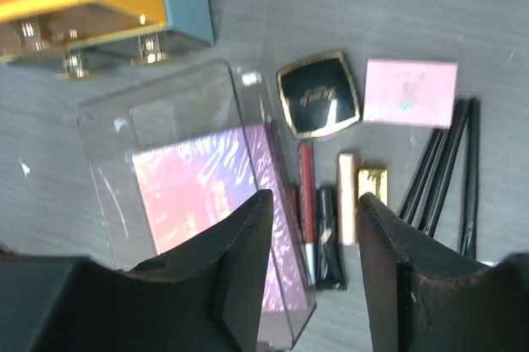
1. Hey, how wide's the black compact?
Something like 6.4 centimetres.
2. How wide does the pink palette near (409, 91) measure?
7.3 centimetres or so.
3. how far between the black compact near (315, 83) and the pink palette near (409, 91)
About 7.9 centimetres.
